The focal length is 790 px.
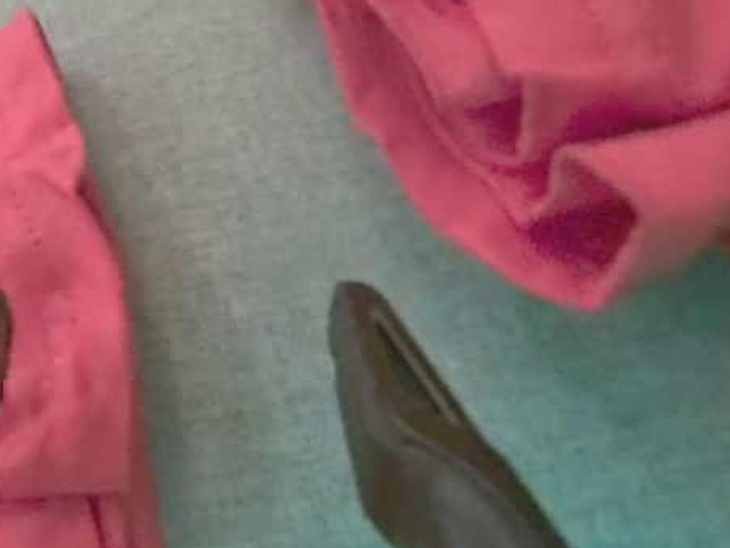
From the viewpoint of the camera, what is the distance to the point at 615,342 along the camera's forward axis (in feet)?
0.408

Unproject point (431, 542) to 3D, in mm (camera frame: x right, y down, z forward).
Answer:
(6, 25, 77)

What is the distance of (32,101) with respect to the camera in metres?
0.144

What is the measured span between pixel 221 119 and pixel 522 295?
6.4 centimetres

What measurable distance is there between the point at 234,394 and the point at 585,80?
0.207 feet

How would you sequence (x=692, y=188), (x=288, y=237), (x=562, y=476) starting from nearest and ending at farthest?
(x=692, y=188)
(x=562, y=476)
(x=288, y=237)

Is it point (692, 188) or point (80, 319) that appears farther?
point (80, 319)

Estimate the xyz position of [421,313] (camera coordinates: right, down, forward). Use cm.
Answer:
(0.8, 0.6, 12.7)

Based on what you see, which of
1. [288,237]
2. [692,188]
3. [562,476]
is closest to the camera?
[692,188]

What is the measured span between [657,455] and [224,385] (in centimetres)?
5.8

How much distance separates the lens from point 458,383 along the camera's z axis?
0.121m

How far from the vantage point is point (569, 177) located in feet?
0.312

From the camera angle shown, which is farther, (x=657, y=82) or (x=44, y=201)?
(x=44, y=201)

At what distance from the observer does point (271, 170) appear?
0.143 metres

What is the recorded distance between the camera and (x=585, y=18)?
0.100 meters

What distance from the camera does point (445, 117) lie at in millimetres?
114

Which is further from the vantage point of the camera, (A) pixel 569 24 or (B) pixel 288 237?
(B) pixel 288 237

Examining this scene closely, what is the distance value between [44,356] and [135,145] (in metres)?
0.052

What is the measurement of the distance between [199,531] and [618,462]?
0.056 meters

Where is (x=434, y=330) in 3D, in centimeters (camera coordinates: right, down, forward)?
(1.0, 0.8, 12.5)

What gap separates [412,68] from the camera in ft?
0.387

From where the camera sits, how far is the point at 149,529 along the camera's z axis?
108mm

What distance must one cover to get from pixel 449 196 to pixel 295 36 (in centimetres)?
7.3
